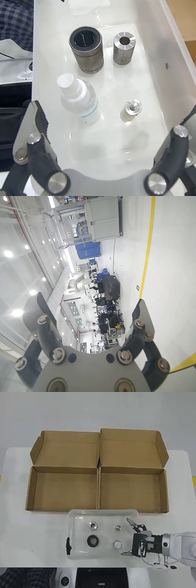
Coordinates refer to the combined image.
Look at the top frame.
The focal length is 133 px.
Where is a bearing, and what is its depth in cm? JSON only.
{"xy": [86, 53], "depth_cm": 20.1}
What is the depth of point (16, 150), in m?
0.082
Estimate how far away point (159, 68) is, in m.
0.234
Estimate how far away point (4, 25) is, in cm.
42.3
